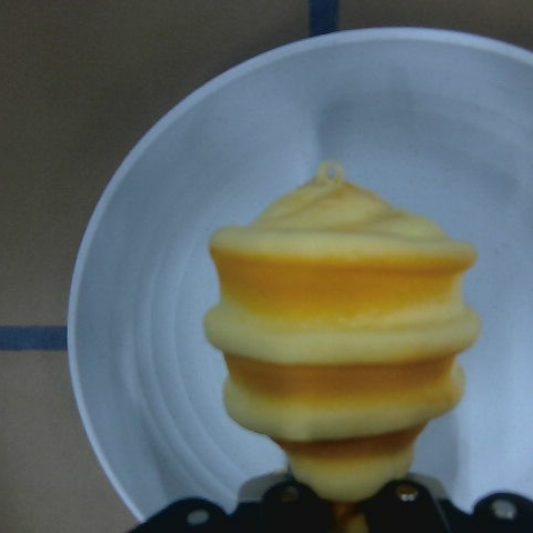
Query: Is the plate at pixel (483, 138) positioned to the left or right of the gripper in this frame?
Result: right
Query: Camera-to-plate range? Round it. Say it as you would aloud.
Result: sixteen centimetres
